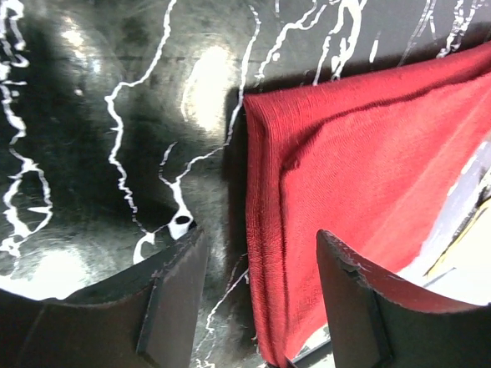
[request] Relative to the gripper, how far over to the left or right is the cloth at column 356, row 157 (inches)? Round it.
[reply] For the cloth at column 356, row 157: 2in right.
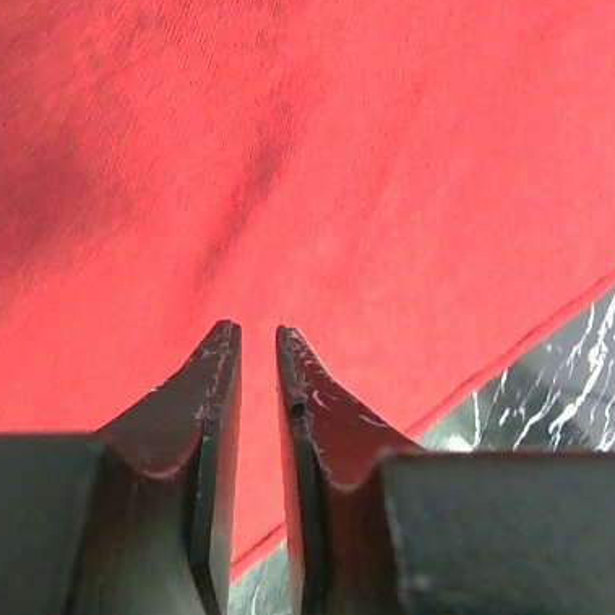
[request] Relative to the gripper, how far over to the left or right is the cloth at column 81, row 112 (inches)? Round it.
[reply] For the cloth at column 81, row 112: 2in left.
